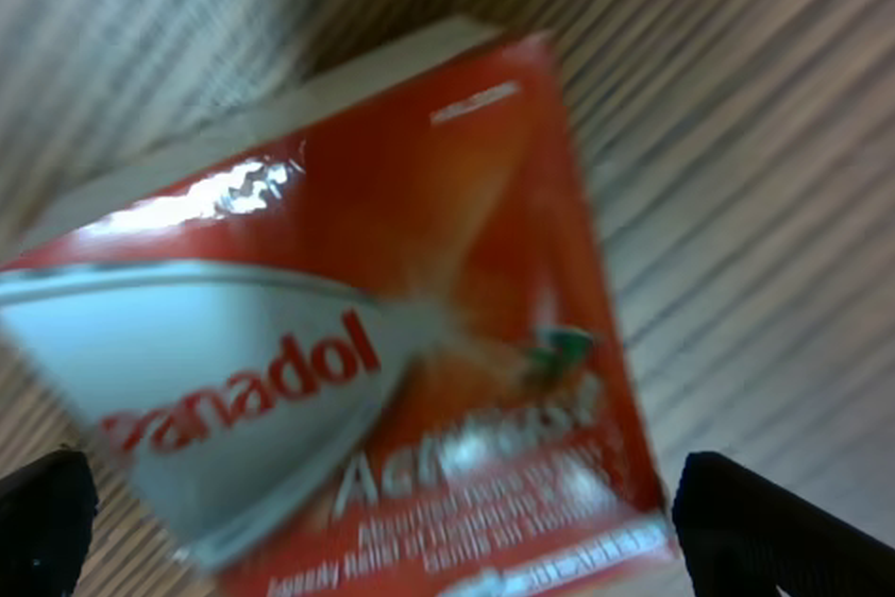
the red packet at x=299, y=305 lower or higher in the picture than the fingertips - higher
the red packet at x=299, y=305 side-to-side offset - left: 0.3 inches
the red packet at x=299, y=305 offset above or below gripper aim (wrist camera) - up: 1.4 inches
